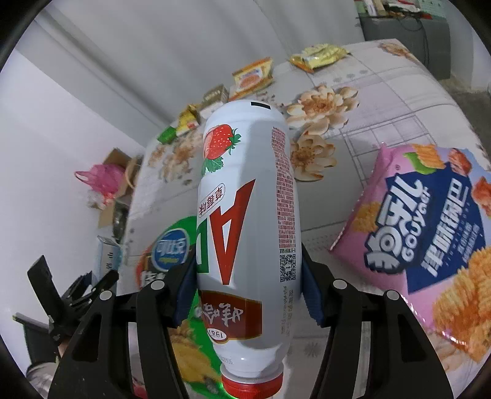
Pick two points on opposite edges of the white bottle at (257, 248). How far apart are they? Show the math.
Real size ≈ 5.5 cm
Edge pixels: (196, 250), (301, 247)
Apparent size = √((301 − 196)² + (250 − 247)²) = 105 px
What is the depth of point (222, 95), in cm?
32.4
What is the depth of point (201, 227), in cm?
9.8
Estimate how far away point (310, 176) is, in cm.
18.4
